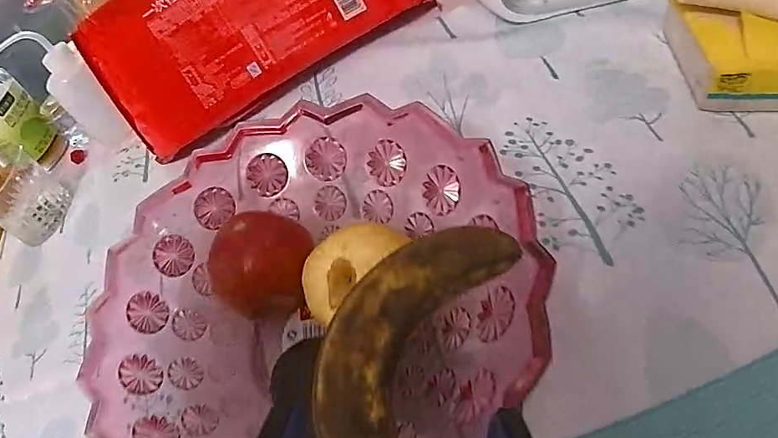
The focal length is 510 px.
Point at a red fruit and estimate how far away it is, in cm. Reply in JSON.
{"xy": [258, 252], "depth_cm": 27.8}
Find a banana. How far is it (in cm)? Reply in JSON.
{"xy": [416, 279], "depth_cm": 22.2}
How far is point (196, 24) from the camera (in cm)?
35.3
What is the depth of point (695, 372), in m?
0.249
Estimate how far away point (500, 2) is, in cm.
37.8
